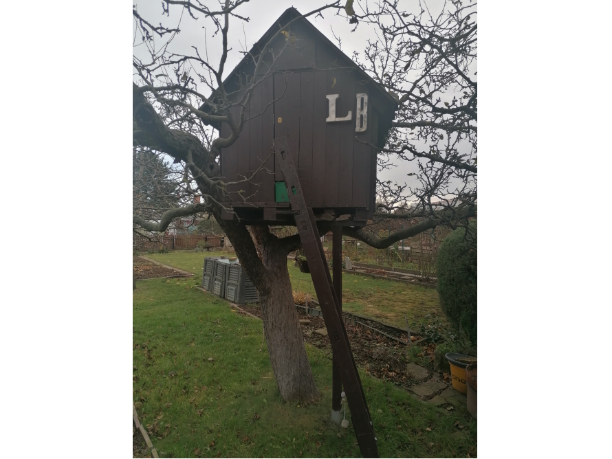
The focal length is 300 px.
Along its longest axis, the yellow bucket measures 1 ft.
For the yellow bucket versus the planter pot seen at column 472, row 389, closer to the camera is the planter pot.
